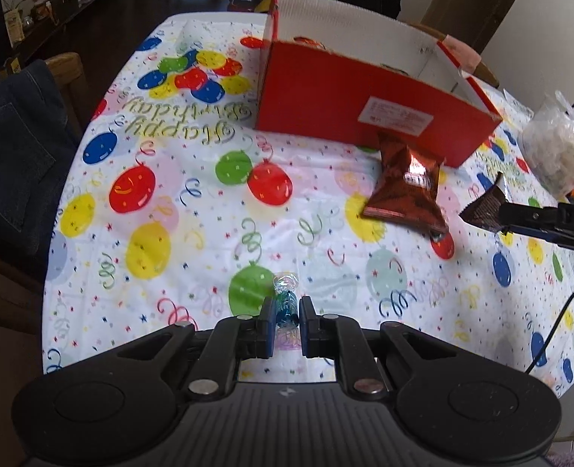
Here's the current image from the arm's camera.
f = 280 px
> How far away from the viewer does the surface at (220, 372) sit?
6.6 cm from the camera.
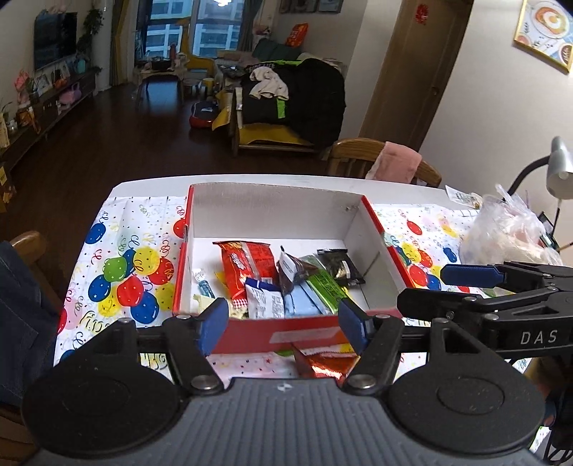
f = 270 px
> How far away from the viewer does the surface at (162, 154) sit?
195.7 cm from the camera.
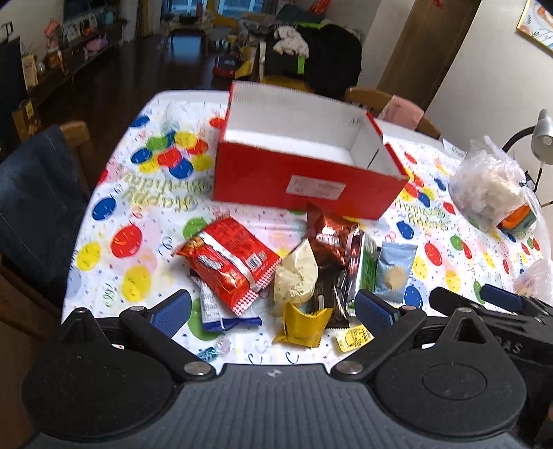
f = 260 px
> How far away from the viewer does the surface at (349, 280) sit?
30.1 cm from the camera.
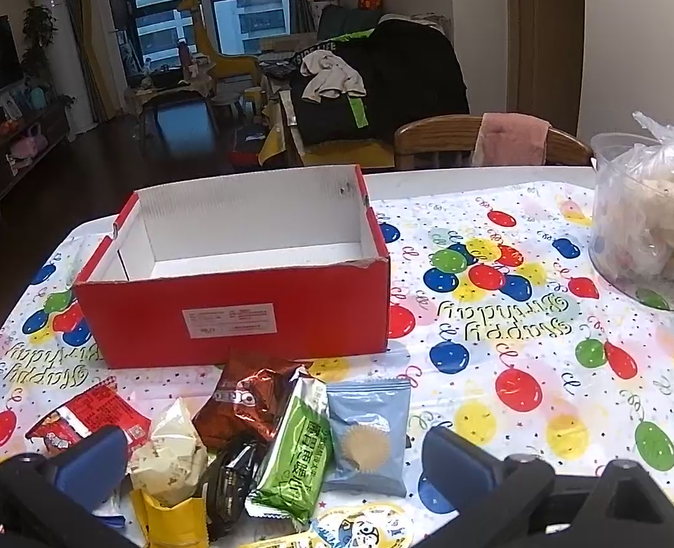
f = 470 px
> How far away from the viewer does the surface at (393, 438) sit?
32.0 cm from the camera.
